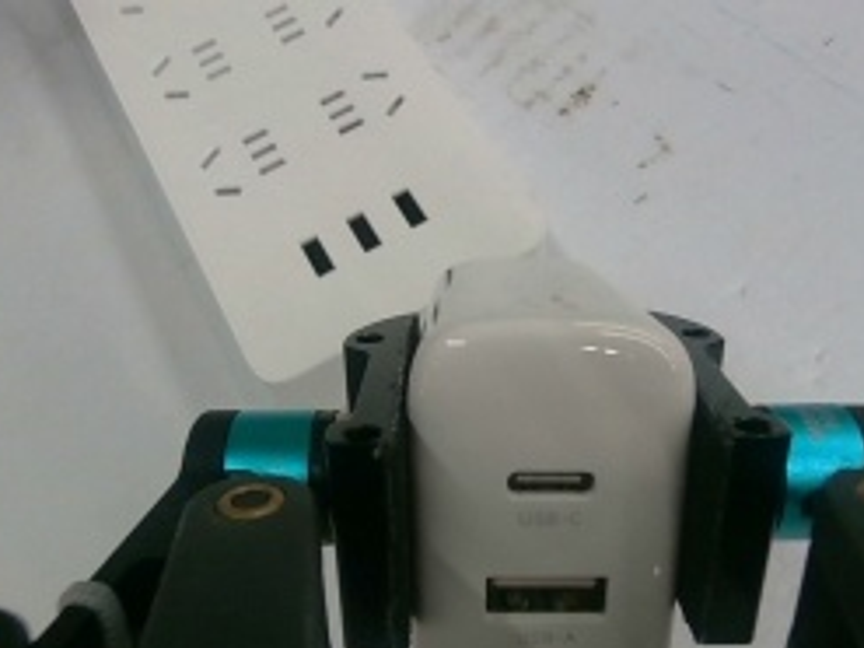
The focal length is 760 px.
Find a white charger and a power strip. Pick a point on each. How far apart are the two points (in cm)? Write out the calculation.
White charger: pixel (550, 380), depth ≈ 8.6 cm
Power strip: pixel (337, 183), depth ≈ 21.0 cm
Offset across the image ≈ 7.5 cm
Depth offset = 21.0 - 8.6 = 12.4 cm
Distance = sqrt(offset across the image^2 + depth offset^2) = sqrt(7.5^2 + 12.4^2) = 14.5 cm
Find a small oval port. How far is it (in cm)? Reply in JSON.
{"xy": [529, 481], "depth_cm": 9.0}
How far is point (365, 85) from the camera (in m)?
0.222
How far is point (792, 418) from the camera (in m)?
0.091
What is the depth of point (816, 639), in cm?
7.6
